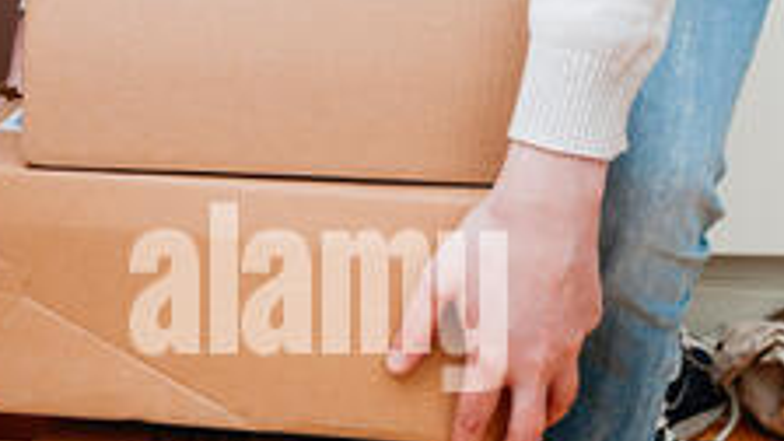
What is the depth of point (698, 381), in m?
1.61
